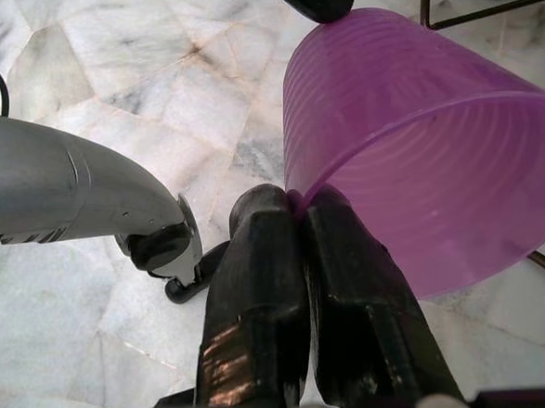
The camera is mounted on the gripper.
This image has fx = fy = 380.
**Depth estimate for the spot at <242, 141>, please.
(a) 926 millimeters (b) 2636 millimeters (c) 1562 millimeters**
a

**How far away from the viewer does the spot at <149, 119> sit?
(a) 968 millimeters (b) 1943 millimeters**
a

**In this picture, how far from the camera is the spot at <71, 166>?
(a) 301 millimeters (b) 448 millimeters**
a

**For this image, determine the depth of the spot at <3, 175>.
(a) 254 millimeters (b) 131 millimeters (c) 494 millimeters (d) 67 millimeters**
a

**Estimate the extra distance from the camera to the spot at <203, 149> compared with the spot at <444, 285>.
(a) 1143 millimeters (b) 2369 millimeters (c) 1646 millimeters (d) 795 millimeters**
d

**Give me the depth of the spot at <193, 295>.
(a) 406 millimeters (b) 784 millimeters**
b

